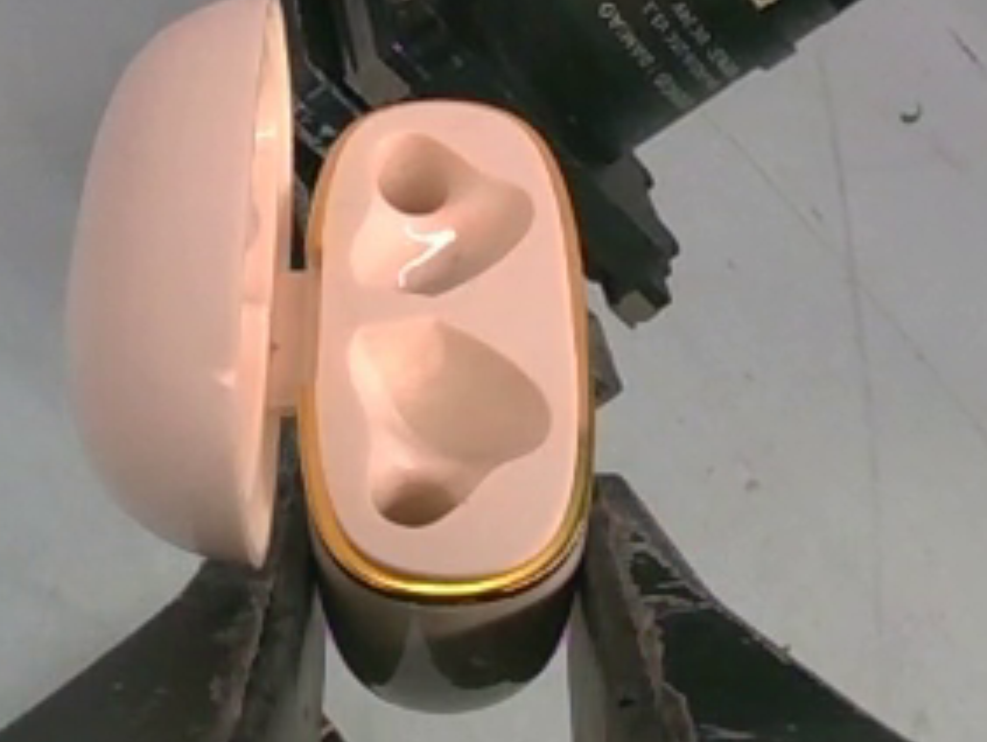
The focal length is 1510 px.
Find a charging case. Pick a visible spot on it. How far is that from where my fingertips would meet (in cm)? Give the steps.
Where the fingertips would meet: at (461, 505), depth ≈ 14.9 cm
Charging case: at (407, 341), depth ≈ 12.1 cm
Forward = object depth − fingertip depth = 12.1 − 14.9 = -2.8 cm
Right of the fingertips ≈ -0.4 cm
Down from the fingertips ≈ -1.6 cm
Total distance = √(forward² + right² + down²) = √((-2.8)² + (-0.4)² + (-1.6)²) = 3.2 cm
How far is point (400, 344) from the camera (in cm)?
12.0
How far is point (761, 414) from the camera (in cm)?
39.1
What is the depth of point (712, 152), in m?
0.44
